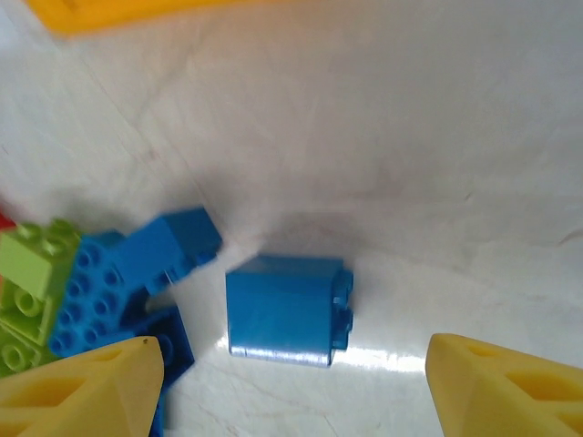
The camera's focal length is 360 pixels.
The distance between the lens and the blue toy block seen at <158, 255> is 137 mm.
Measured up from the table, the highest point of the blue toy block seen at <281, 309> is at 33 mm.
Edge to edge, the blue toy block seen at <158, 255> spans 24 mm.
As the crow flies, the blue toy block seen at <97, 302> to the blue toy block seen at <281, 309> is 92 mm.
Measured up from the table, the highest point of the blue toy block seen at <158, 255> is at 31 mm.
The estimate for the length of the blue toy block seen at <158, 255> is 43 mm.
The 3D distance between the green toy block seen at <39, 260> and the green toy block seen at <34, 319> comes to 43 mm.
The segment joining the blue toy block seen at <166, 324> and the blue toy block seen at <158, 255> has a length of 48 mm.
